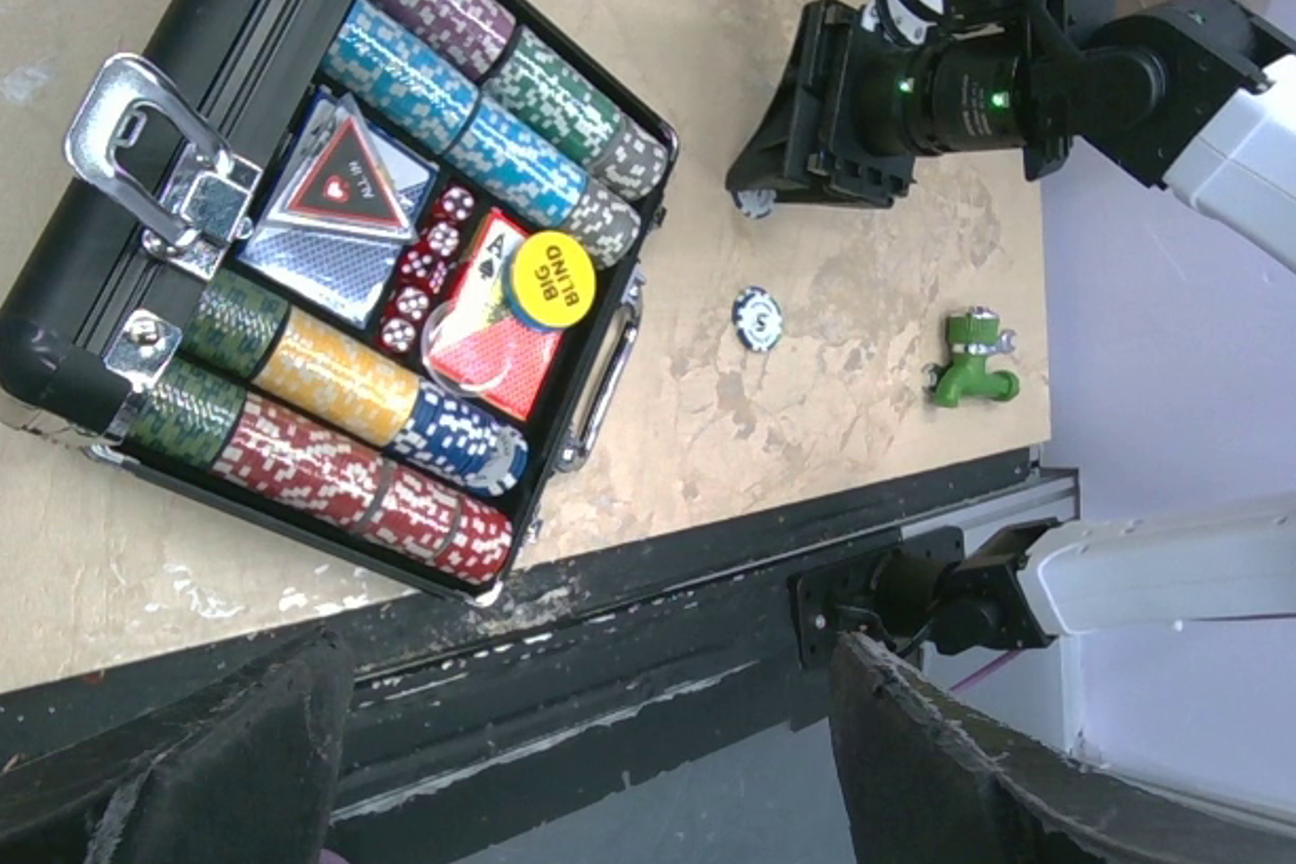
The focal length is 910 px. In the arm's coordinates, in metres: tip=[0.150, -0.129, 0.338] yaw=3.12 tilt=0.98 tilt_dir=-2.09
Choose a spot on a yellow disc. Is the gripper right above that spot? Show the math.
Yellow disc: pixel (554, 267)
Going straight down, the gripper lands at: (192, 531)
Error right in the image ≈ 0.168 m
Error up in the image ≈ 0.138 m
Image right, in the arm's axes = (cos(yaw), sin(yaw)) = (cos(3.12), sin(3.12)) = (-1.000, 0.022)
Image up, in the arm's axes = (-sin(yaw), cos(yaw)) = (-0.022, -1.000)
Move = error right · image right + error up · image up = 0.168 · (-1.000, 0.022) + 0.138 · (-0.022, -1.000) = (-0.171, -0.134) m
New position = tip + move = (0.150, -0.129) + (-0.171, -0.134) = (-0.021, -0.263) m
Length of the move = √((-0.171)² + (-0.134)²) = 0.217 m
Lined up (within 0.02 m)? 0.217 ≥ 0.02, so no
